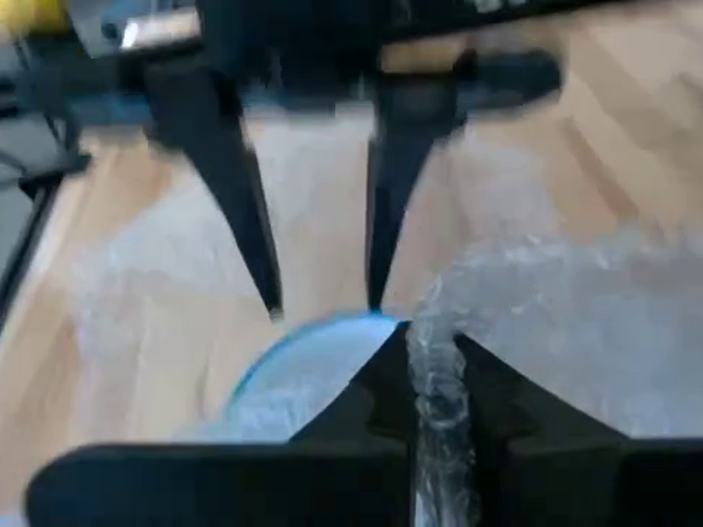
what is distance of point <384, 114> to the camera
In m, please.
0.165m.
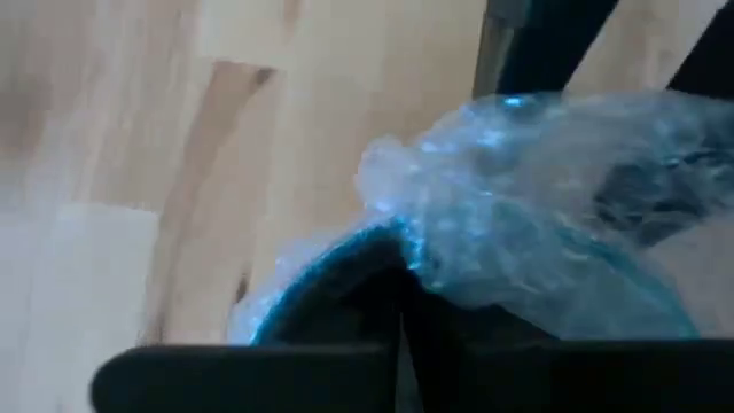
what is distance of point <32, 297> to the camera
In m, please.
0.162m.
